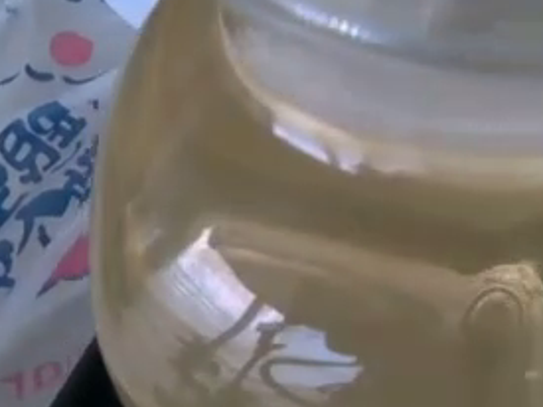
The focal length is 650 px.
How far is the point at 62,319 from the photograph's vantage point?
22.2 centimetres

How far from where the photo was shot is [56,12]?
211 mm

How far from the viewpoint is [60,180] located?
8.90 inches

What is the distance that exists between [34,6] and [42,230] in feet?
0.229

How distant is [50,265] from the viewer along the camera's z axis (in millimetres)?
219

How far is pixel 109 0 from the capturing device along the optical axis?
20.2cm

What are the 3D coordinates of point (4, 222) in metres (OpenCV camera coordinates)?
(-0.087, 0.007, 0.217)

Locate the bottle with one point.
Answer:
(457, 315)

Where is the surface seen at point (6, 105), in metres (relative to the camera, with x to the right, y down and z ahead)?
(-0.087, -0.032, 0.221)

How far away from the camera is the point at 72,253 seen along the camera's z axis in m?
0.223

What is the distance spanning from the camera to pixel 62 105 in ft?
0.759

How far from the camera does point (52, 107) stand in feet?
0.752
